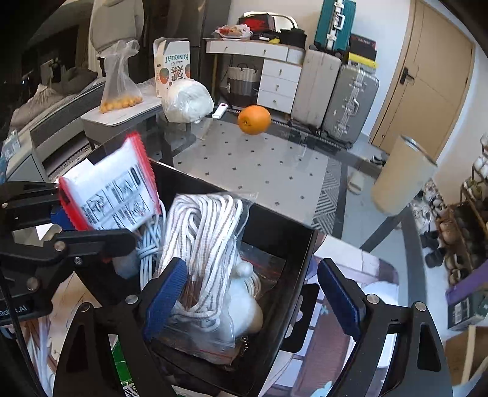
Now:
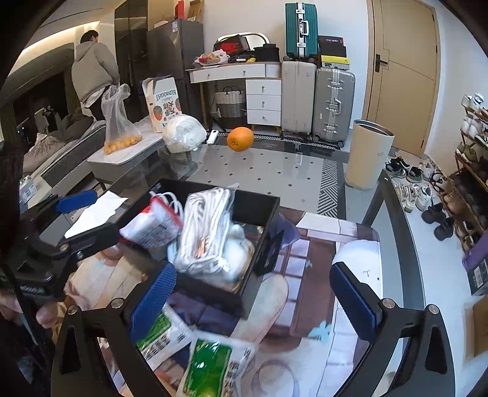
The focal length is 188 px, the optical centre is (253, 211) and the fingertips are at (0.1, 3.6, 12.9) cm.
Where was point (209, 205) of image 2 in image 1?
[208, 223]
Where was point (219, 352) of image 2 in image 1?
out of view
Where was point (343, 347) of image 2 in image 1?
out of view
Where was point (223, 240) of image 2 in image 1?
[224, 285]
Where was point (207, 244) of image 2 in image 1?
[201, 292]
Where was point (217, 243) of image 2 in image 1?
[216, 292]
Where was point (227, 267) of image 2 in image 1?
[227, 328]
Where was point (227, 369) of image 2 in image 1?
out of view
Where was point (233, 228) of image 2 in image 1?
[241, 268]
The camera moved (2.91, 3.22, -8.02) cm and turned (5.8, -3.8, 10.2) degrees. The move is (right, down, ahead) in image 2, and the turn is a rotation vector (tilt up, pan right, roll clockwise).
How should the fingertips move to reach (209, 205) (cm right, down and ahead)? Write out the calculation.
In image 1: (208, 223)
Lens distortion: small
With the camera's turn undone = (208, 223) rotated by (-5.8, 3.8, -10.2) degrees = (225, 249)
Shift in y = 249 - 205 = 44 px
Pixels from centre = 249 - 211 = 38 px
Depth = (focal length * move down - pixels from centre * move ahead) / shift = (188 * 3.22 - 38 * (-8.02)) / 44 = (605.36 - (-304.76)) / 44 = 910.12 / 44 = 20.7 cm
Right of the camera = (x - centre x) * depth / focal length = (209 - 253) * 20.7 / 188 = -4.8 cm
Down from the camera = (y - centre y) * depth / focal length = (205 - 211) * 20.7 / 188 = -0.7 cm
From the fingertips = (right, down, depth) - fingertips = (-4.8, -0.7, 20.7) - (0.1, 3.6, 12.9) = (-4.9, -4.3, 7.8) cm
Between the fingers? no
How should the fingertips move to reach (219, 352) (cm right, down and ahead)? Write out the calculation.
In image 1: out of view, so can't triangulate
Depth by eye: about 14.4 cm
Right of the camera: about -3.3 cm
Down from the camera: about 13.8 cm
From the fingertips = (right, down, depth) - fingertips = (-3.3, 13.8, 14.4) - (0.1, 3.6, 12.9) = (-3.4, 10.2, 1.5) cm
Between the fingers? no
